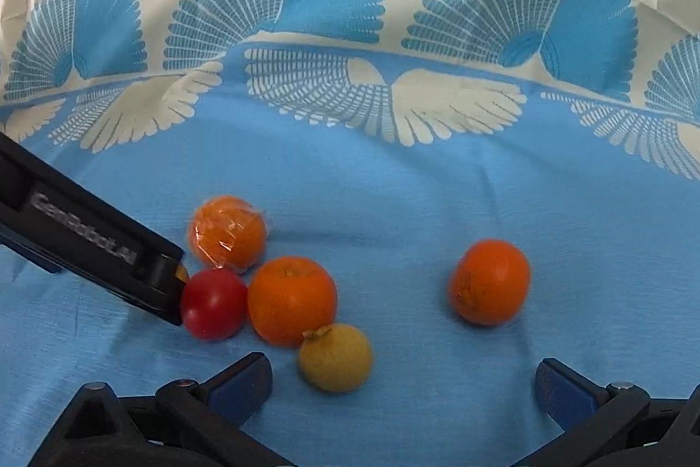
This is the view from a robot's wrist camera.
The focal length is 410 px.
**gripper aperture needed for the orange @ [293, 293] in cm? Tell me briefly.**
It's about 3.6 cm across.

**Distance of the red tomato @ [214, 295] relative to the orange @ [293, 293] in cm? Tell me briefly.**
Somewhere around 3.2 cm.

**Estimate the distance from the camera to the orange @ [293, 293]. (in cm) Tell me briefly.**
I'd say 14.7 cm.

